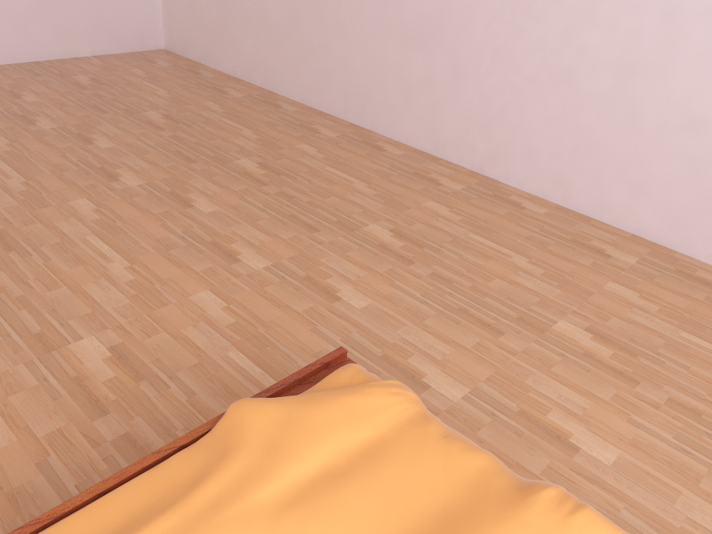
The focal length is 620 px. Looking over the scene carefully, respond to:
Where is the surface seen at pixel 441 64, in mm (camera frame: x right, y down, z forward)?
(408, -962, 2928)

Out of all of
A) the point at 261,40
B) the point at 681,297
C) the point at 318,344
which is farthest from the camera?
the point at 261,40

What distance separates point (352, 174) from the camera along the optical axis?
281cm

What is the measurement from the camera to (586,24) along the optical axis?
241 cm

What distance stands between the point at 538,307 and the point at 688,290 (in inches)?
24.2

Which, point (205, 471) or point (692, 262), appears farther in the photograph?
point (692, 262)

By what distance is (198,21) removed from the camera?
416 centimetres

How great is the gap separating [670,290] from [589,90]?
0.87m

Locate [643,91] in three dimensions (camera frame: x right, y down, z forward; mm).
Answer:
(1092, -667, 2341)

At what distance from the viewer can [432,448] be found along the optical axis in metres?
1.01

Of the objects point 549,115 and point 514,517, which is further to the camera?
point 549,115

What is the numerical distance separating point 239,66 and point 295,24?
2.07 feet

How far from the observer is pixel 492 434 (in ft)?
4.89

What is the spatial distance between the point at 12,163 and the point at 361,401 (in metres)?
2.20

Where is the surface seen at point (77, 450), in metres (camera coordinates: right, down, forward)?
(-0.60, 0.40, 1.34)

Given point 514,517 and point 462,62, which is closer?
point 514,517

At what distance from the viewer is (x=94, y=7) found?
4078mm

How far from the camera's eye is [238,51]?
156 inches

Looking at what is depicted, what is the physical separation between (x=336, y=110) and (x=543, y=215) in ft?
4.73

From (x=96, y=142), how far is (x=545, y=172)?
205cm

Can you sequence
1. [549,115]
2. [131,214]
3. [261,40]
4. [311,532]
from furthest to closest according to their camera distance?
[261,40] → [549,115] → [131,214] → [311,532]

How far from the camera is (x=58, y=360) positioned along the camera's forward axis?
1.58 m

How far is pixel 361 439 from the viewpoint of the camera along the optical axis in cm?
101
